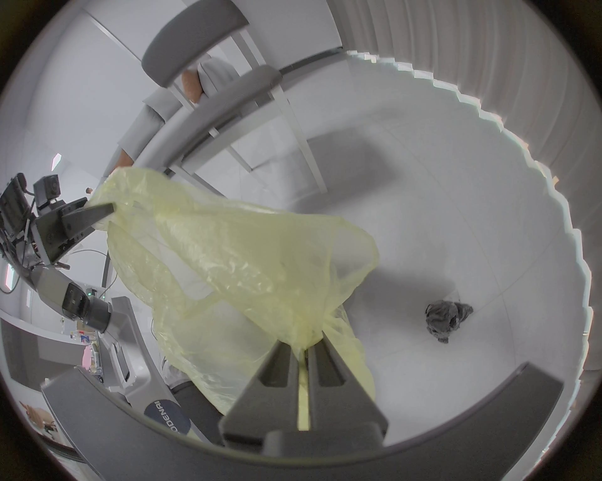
Q1. Need depth of the spot at pixel column 440, row 329 from the camera. Answer in cm. Leave out the unit.
A1. 23.6

Q2. Need depth of the spot at pixel column 355, row 106 from the camera. Answer in cm. Leave out the unit.
A2. 75.0

Q3. Need depth of the spot at pixel column 339, row 199 from the camera. Answer in cm. Leave out the unit.
A3. 59.0

Q4. Need depth of the spot at pixel column 429, row 229 from the camera. Answer in cm. Leave out the unit.
A4. 43.4

Q5. Need depth of the spot at pixel column 366, row 184 from the camera. Answer in cm. Leave out the unit.
A5. 56.6

Q6. Need depth of the spot at pixel column 189, row 168 from the camera. Answer in cm. Leave out the unit.
A6. 37.4

Q7. Please tell me the depth of the spot at pixel column 293, row 183 as seen from the camera. Answer in cm. Leave out the unit.
A7. 70.1

